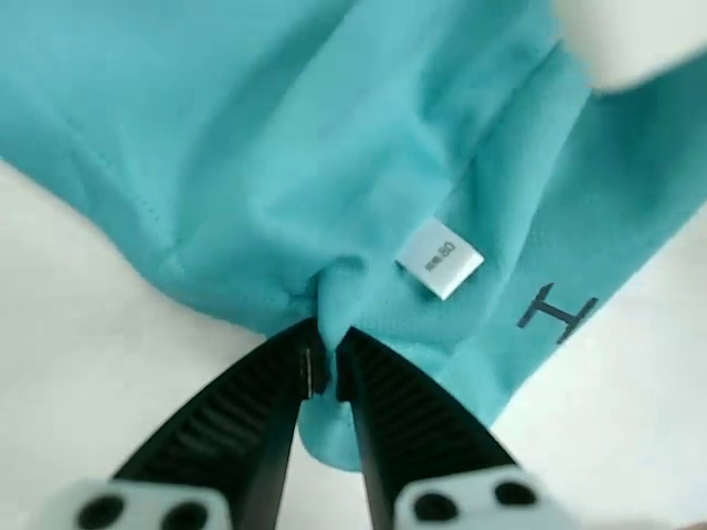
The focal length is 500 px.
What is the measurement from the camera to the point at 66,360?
0.537 ft

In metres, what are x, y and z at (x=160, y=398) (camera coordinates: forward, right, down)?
(0.172, -0.066, 0.046)

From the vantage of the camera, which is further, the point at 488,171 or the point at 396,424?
the point at 488,171

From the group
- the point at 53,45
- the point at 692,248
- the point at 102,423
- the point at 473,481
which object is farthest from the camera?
the point at 102,423

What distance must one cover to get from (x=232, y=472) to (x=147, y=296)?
87 millimetres

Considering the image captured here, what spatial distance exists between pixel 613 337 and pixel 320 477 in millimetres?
116

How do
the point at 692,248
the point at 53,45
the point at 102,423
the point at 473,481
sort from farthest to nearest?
the point at 102,423 > the point at 692,248 > the point at 53,45 > the point at 473,481

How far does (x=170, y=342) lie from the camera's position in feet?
0.530

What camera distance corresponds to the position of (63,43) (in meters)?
0.118

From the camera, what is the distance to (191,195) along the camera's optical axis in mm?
133

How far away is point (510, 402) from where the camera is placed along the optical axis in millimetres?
176

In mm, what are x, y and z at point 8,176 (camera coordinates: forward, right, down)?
(136, -94, -24)

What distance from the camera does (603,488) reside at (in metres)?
0.198

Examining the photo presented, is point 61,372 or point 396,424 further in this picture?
point 61,372

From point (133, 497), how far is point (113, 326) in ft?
0.319

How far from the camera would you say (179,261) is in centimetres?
13.5

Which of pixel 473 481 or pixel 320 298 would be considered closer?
pixel 473 481

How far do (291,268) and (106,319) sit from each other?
6.6 centimetres

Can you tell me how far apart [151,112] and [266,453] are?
8.9 centimetres

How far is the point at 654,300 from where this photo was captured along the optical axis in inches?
6.29

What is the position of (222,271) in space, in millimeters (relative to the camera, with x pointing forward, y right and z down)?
(135, -35, 2)

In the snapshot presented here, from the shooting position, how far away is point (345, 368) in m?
0.124

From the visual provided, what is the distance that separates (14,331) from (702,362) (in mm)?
228
